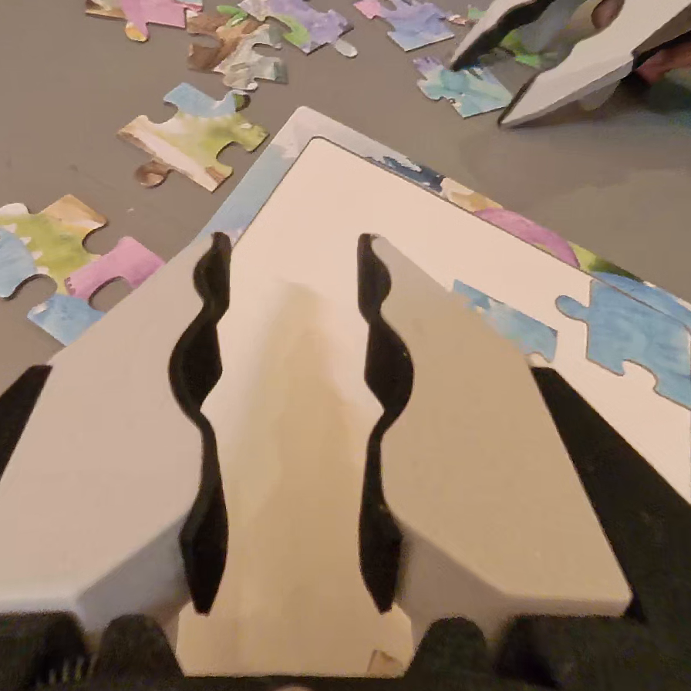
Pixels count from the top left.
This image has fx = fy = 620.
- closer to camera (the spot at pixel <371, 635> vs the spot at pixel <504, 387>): The spot at pixel <504, 387>.
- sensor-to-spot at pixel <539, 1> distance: 12.5 in.
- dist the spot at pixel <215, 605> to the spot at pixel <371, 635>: 1.7 in.
